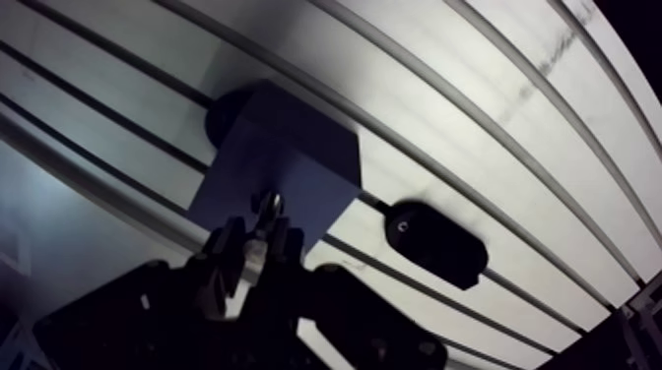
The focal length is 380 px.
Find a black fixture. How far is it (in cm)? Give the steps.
Location: (434, 241)
Opposite edges: (419, 265), (450, 220)
Apparent span = sqrt((450 - 419)^2 + (265 - 220)^2) = 55 px
Real span ≈ 4.4 cm
Depth = focal length * real span / apparent span = 380 * 4.4 / 55 = 30.4 cm
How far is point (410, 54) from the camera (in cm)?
22.8
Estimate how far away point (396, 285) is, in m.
0.333
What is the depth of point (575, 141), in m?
0.244
